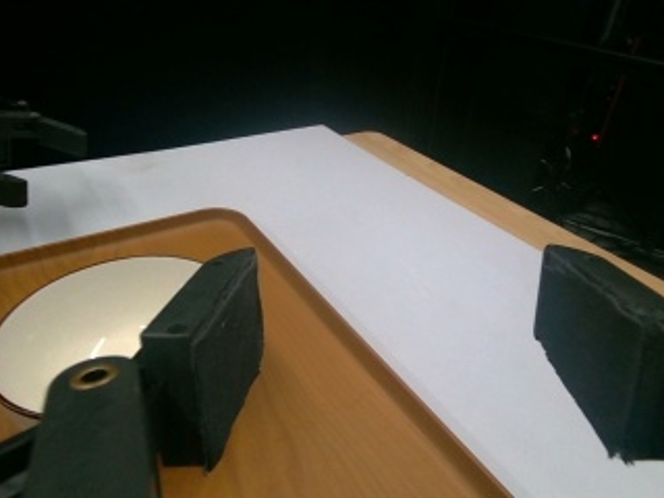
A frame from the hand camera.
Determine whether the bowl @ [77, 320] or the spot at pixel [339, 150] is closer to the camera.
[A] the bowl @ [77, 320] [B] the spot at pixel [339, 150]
A
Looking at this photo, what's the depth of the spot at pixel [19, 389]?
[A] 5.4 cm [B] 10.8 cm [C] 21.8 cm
C
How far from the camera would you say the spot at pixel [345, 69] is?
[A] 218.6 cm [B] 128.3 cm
B
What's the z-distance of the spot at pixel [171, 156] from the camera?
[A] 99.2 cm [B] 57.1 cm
B
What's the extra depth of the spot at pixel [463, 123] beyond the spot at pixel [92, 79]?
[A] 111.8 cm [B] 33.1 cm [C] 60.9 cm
C
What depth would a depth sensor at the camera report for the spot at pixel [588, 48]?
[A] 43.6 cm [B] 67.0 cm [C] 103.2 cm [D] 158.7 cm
C
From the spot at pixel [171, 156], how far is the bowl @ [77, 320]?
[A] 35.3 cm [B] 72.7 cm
A
